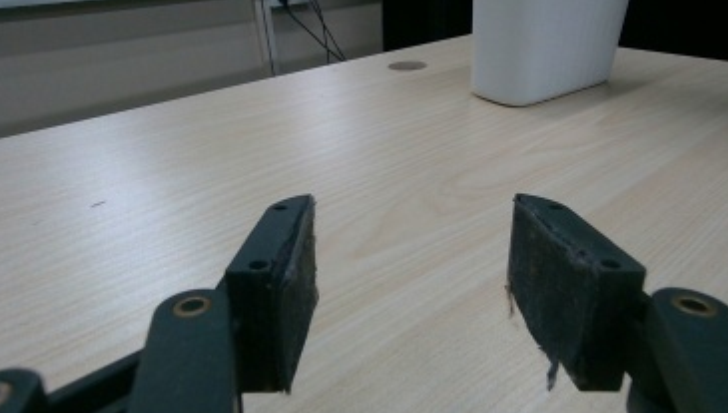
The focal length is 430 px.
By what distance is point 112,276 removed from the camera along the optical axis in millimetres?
213

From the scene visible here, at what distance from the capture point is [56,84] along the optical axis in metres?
1.360

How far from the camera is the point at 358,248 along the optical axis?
0.721 feet

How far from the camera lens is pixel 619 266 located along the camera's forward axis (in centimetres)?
7.0

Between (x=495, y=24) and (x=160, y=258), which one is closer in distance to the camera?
(x=160, y=258)

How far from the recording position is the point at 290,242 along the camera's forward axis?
82 millimetres

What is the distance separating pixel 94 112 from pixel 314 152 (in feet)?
4.712

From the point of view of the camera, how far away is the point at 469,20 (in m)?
1.345

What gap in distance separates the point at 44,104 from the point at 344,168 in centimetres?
147.9

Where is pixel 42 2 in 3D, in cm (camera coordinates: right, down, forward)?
(-88.4, -56.1, 120.3)

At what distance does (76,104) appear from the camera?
1411 millimetres

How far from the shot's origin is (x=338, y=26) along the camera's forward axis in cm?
173.5

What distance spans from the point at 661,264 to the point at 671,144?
0.502 feet

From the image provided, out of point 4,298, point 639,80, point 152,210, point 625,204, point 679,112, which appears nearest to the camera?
point 4,298

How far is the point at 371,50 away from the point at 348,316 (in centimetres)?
183.1

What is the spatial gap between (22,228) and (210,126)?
0.164 metres

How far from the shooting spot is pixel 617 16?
37.8cm

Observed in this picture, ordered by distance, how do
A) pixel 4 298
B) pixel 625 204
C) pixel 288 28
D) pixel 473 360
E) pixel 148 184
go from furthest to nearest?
pixel 288 28 → pixel 148 184 → pixel 625 204 → pixel 4 298 → pixel 473 360

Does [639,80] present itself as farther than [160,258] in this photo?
Yes

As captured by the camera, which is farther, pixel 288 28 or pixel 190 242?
pixel 288 28

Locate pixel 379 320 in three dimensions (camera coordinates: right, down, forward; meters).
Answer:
(0.007, 0.046, 0.178)

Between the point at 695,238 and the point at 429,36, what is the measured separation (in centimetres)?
131.7

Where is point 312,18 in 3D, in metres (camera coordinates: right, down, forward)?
(-0.199, -0.725, 1.661)
